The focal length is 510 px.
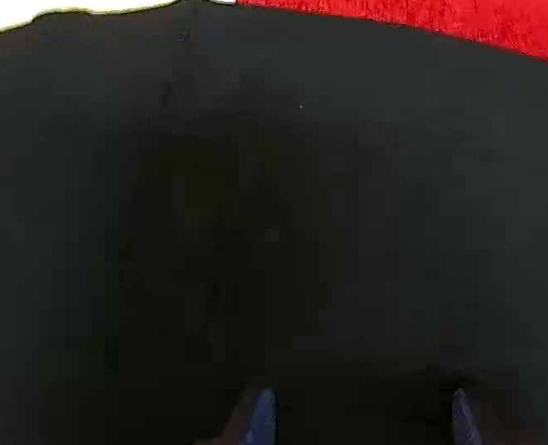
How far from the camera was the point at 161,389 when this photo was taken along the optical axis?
11.8cm

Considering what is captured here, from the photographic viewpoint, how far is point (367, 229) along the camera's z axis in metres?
0.132

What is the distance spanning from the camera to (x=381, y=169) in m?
0.138

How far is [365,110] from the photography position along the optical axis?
0.476ft

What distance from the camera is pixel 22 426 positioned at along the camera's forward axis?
0.382ft

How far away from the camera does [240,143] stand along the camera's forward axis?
0.141 metres

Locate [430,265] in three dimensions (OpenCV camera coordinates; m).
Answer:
(0.040, 0.011, 0.128)

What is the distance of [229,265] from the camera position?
129 millimetres

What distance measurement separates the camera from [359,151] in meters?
0.139

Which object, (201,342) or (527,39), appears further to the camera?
(527,39)

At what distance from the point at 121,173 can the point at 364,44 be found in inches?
3.32

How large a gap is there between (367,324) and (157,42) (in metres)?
0.106

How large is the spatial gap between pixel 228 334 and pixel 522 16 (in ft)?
0.639

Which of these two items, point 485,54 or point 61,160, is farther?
point 485,54

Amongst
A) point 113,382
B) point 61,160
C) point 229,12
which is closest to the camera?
point 113,382

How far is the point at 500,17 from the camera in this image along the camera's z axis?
8.09 inches

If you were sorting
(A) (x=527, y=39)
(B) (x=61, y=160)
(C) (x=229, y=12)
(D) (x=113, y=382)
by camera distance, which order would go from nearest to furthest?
(D) (x=113, y=382), (B) (x=61, y=160), (C) (x=229, y=12), (A) (x=527, y=39)

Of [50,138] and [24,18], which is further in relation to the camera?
[24,18]

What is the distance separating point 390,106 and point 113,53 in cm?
8.7

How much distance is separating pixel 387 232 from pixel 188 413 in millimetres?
67

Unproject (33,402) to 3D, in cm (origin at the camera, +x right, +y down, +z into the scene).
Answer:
(-6.3, 4.4, 11.7)

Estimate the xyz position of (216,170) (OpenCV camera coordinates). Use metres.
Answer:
(-0.016, -0.014, 0.138)

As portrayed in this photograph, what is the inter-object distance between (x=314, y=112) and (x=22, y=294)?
0.094m
